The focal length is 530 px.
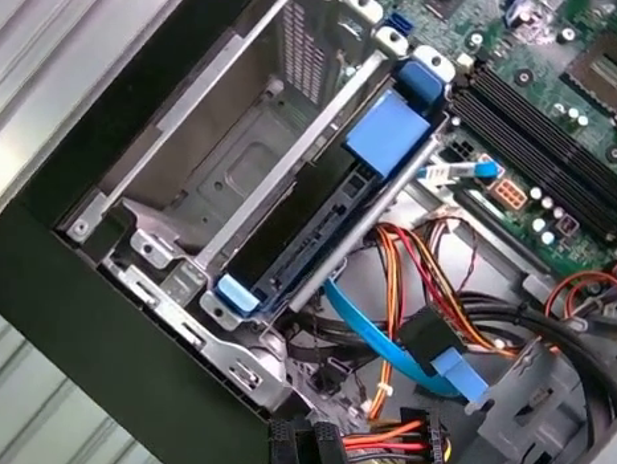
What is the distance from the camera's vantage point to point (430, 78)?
194 millimetres

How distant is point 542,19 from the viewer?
0.349 m

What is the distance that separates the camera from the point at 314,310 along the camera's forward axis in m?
0.291

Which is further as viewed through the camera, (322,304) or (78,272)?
(322,304)

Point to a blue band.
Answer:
[380, 342]

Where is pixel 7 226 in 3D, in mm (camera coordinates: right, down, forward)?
(-107, -2, 179)

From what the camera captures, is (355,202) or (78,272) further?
(355,202)

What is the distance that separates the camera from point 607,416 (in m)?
0.238

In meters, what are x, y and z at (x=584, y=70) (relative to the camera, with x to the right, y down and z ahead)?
(0.175, -0.102, 0.346)

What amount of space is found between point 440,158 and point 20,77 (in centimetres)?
29.5

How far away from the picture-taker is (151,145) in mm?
188

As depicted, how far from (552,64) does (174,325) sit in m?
0.298

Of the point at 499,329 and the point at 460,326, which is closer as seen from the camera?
the point at 460,326

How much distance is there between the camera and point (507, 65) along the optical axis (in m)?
0.347

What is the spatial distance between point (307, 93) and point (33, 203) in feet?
0.642

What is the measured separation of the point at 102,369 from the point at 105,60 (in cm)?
25.8

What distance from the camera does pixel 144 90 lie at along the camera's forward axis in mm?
182

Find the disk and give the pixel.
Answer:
(305, 230)

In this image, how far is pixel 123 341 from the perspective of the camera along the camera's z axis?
7.03 inches
